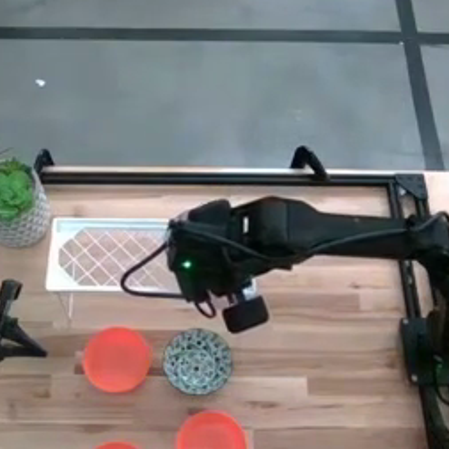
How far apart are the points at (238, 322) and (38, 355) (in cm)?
31.8
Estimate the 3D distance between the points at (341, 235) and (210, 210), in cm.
22.2
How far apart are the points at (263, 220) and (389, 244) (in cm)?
14.6
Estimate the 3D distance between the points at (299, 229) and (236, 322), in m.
0.20
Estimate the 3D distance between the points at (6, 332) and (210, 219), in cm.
35.2
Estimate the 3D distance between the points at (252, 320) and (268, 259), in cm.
18.1
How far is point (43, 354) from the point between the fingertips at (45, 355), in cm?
0.7
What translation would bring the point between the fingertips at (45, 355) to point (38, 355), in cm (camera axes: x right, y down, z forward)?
-0.9, -0.1, -0.7
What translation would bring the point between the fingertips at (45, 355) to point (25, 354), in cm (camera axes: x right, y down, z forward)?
-2.8, -0.4, -1.1
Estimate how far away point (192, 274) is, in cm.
77.5
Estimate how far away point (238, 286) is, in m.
0.81
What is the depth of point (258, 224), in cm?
65.0
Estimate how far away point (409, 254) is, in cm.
65.8
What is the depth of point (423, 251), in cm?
64.8
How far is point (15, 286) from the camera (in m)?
0.85
